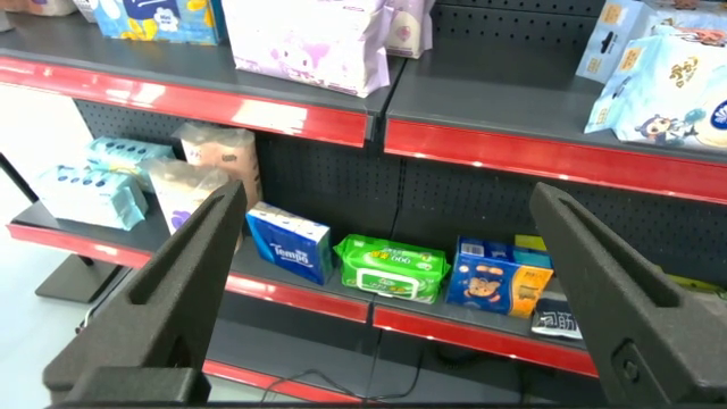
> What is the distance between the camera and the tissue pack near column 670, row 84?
34.7 centimetres from the camera.
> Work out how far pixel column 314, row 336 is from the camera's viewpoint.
It's about 96.2 centimetres away.
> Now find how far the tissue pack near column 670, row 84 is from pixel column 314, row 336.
About 86.1 centimetres.
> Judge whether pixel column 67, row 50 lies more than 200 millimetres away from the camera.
Yes
